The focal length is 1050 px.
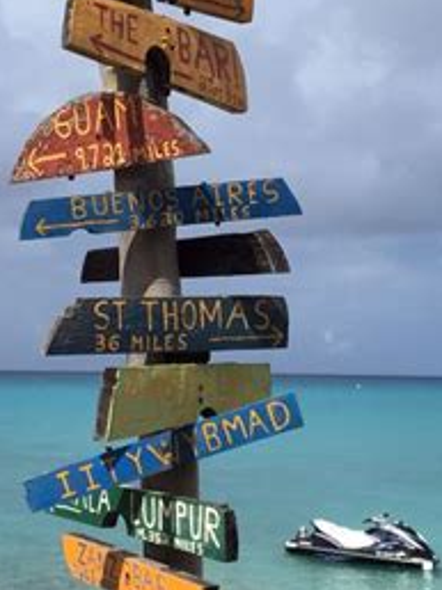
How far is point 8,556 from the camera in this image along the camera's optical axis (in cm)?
2807

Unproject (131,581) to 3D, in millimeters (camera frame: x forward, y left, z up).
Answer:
(3067, 261, -824)

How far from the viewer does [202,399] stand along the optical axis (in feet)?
10.4

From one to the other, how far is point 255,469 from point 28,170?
198 feet

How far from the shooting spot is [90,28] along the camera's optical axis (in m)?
3.09

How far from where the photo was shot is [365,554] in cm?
2608

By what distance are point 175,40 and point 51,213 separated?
0.71m

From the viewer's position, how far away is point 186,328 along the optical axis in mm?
3184

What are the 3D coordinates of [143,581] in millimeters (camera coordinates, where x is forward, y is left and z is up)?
(3023, 225, -812)

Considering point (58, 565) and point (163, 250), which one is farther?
point (58, 565)

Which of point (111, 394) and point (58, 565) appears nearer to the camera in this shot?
point (111, 394)

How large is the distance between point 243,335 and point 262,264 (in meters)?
0.23

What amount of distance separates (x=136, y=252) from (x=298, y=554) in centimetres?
2560

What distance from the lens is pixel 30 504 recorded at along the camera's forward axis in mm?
3176

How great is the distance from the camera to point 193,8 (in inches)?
140

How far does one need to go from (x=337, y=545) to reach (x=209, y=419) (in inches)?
962

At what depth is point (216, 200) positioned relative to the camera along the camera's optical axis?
326cm

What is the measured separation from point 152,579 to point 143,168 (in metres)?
1.22

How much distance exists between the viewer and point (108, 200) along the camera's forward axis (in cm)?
318

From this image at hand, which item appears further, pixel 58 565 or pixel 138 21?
pixel 58 565

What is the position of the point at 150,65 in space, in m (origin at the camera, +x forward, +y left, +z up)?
(3.29, 0.23, 0.74)
